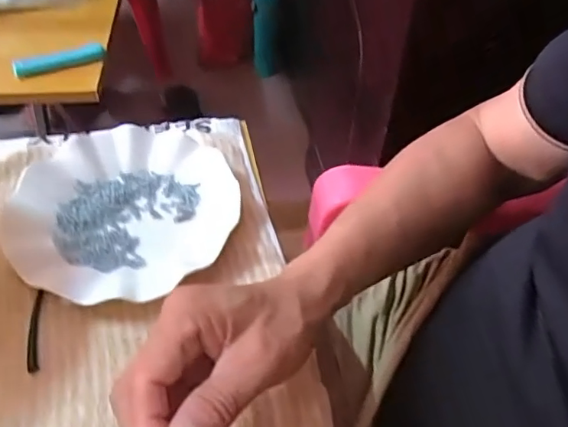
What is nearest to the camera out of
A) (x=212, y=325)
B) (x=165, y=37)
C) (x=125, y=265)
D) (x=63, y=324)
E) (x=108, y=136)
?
(x=212, y=325)

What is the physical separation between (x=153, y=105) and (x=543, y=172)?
1207 millimetres

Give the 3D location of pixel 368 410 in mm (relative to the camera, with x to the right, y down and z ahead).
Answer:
(66, 153, 410)

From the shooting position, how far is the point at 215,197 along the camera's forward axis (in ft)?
1.46

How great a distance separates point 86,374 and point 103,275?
75 millimetres

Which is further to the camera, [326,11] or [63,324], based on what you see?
[326,11]

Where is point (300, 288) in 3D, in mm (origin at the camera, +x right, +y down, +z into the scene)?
(10, 44, 310)

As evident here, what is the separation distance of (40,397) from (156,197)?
183mm

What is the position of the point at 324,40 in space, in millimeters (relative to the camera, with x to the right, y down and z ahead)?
(123, -523, 1613)

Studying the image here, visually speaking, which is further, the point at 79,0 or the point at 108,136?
the point at 79,0

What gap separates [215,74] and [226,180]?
111.5 centimetres

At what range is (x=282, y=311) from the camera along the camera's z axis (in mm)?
281

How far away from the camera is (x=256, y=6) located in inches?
53.30

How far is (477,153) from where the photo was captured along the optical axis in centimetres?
39.6

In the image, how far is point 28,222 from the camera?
415 mm

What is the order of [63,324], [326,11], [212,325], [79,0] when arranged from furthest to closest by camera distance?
[326,11]
[79,0]
[63,324]
[212,325]

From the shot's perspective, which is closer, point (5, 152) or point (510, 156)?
point (510, 156)

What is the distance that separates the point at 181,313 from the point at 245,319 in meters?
0.03

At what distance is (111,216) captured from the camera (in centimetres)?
43.8

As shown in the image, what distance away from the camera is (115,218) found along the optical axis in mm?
437

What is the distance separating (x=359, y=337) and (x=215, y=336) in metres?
0.21

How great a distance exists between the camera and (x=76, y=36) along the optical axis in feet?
2.12

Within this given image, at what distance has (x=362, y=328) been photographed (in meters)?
0.44
